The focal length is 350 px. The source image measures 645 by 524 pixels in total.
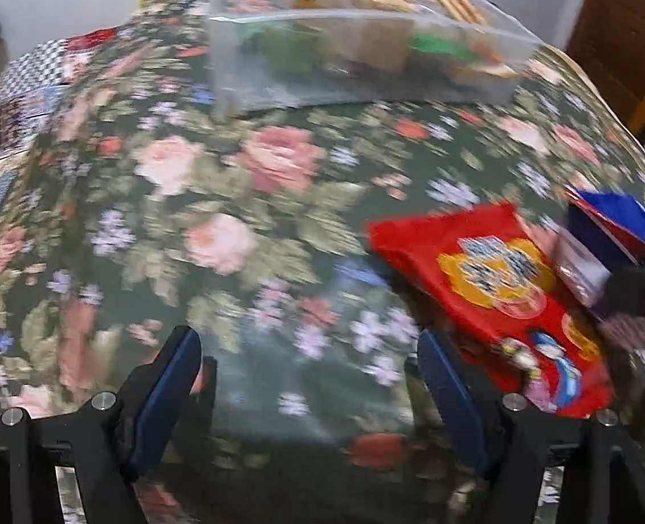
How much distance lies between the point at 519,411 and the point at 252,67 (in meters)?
0.214

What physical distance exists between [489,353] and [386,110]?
0.183 m

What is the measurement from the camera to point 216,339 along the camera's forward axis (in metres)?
0.145

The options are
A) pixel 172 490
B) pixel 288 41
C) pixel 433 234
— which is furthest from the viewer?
pixel 288 41

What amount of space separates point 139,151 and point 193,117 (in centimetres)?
4.6

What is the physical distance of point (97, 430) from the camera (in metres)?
0.060

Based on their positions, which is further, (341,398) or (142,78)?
(142,78)

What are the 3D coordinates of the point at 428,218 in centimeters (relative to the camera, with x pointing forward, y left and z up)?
(14.6, -4.6, 1.8)

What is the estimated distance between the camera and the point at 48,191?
235 millimetres

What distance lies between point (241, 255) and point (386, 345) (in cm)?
8.0

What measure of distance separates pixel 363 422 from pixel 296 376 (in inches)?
1.33

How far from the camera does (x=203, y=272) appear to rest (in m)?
0.160

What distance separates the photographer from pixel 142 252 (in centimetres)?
16.3

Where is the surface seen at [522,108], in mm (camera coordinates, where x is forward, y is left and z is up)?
(257, -183, 135)

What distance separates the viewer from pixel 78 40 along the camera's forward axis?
0.559 m

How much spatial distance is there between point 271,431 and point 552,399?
0.341 ft

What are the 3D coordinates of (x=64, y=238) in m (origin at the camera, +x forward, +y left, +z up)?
(0.202, 0.186, 0.014)

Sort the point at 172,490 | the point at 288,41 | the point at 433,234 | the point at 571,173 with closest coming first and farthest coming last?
the point at 172,490 → the point at 433,234 → the point at 288,41 → the point at 571,173

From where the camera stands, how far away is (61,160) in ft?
0.803

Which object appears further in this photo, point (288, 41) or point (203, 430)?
point (288, 41)

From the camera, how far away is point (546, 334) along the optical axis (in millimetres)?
112

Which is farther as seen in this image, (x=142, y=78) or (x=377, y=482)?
(x=142, y=78)

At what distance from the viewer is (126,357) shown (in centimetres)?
13.4
